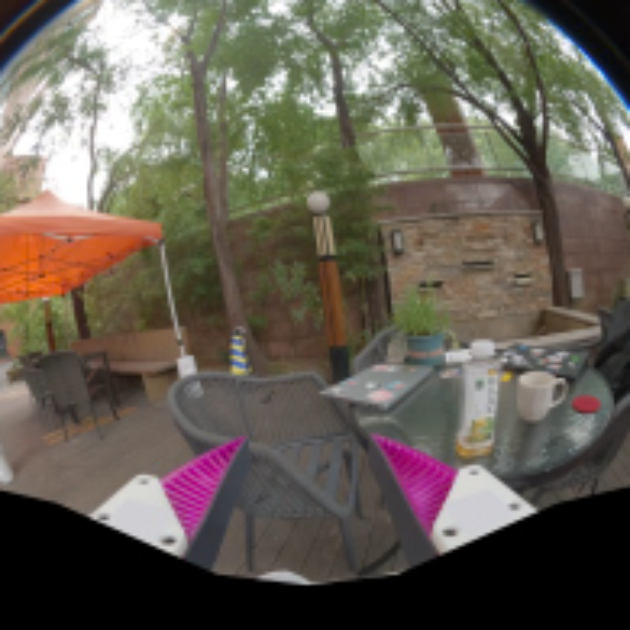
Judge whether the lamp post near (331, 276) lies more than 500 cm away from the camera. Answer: Nope.
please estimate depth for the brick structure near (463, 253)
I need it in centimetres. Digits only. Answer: 324
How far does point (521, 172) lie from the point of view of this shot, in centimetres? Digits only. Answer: 283
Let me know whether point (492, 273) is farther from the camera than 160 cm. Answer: Yep.
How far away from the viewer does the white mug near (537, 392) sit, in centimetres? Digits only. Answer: 39
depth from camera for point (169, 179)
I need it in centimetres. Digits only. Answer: 326
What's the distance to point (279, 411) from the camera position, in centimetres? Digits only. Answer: 110
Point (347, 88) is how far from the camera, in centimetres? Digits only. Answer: 320
